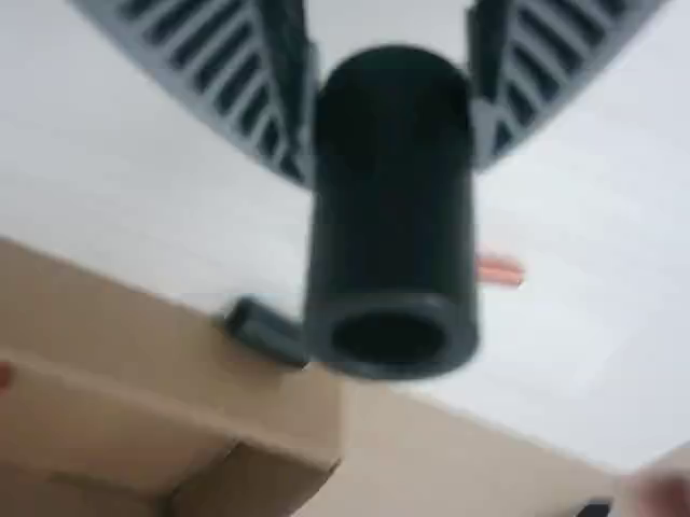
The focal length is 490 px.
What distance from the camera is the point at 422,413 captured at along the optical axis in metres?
0.28
